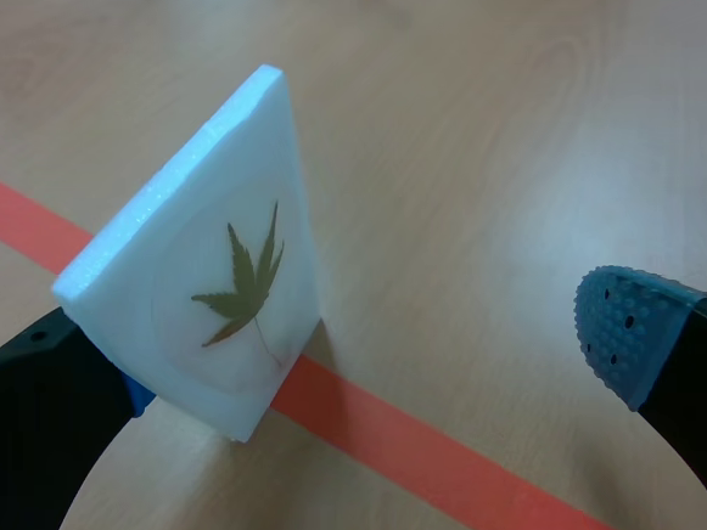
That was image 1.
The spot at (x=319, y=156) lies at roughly 0.214 metres from the camera.
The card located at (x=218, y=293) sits 0.098 metres from the camera.
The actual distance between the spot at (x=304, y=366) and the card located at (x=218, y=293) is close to 0.066 metres.
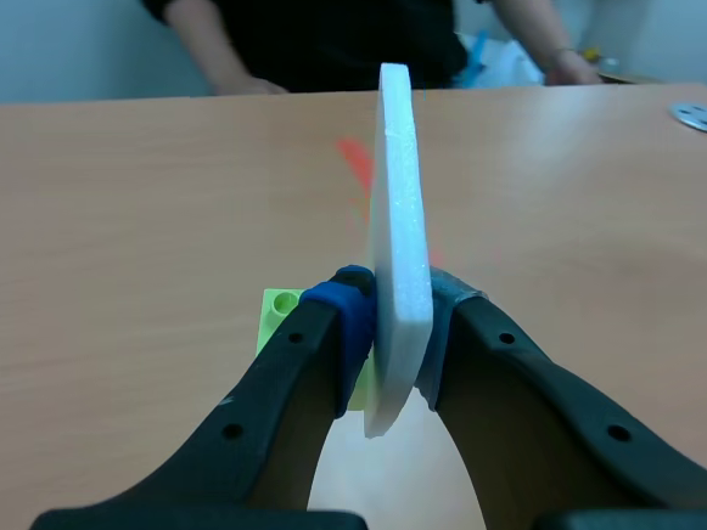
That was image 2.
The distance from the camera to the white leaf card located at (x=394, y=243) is 0.093 metres.
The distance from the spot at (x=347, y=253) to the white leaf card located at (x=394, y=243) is 0.235 metres.
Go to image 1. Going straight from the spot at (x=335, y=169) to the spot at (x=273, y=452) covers 0.120 metres.
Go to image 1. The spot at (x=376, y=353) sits 0.161 metres from the camera.
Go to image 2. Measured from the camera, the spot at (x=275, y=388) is 0.077 metres away.
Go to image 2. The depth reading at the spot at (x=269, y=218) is 0.342 metres.
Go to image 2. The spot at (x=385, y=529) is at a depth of 0.208 metres.
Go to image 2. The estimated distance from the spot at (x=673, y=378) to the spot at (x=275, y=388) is 0.304 metres.
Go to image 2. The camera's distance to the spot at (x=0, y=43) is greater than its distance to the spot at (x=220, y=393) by 0.426 metres.
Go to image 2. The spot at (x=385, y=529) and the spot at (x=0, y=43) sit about 0.815 metres from each other.
